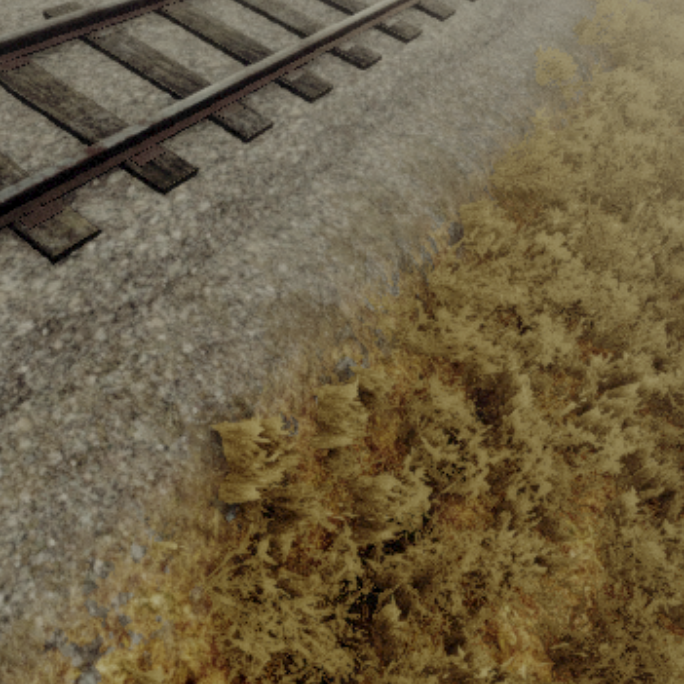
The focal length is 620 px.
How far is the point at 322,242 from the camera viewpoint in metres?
4.69

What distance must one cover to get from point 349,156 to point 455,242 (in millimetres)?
1184

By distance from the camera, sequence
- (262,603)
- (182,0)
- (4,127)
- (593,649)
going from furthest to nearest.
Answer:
1. (182,0)
2. (4,127)
3. (593,649)
4. (262,603)

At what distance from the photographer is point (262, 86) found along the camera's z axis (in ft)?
17.6

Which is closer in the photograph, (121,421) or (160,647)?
(160,647)

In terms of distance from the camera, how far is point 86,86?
4.75m

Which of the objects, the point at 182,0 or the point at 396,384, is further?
the point at 182,0

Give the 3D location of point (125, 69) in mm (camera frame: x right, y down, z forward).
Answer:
(-1913, -2423, 5046)

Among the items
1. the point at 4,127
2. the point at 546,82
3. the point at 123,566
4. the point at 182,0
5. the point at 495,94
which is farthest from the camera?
the point at 546,82

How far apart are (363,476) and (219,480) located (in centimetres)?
95

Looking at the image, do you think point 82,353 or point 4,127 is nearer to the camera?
point 82,353

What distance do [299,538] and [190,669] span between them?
90cm

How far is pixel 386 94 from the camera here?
611 centimetres

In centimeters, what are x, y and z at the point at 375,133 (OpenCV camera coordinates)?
(30, -199, 580)

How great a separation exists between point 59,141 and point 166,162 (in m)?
0.83

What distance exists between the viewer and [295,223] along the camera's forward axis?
4.73 metres

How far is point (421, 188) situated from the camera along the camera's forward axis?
5.49 metres

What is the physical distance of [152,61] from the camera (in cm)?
514

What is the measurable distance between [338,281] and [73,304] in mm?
1858

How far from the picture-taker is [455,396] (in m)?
4.25

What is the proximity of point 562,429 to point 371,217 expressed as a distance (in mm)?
2036

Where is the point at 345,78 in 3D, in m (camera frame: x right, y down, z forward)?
(0.03, -2.63, 5.99)

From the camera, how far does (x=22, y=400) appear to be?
10.6ft
